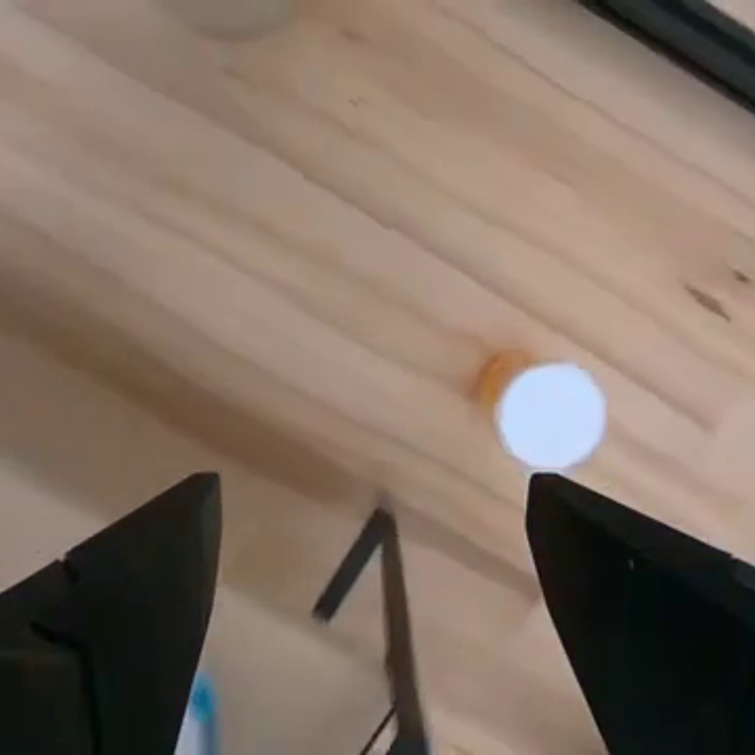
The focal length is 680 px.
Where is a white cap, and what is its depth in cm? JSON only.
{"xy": [554, 401], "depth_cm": 28.0}
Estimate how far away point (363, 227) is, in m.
0.334
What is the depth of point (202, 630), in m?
0.095
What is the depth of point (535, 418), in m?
0.281
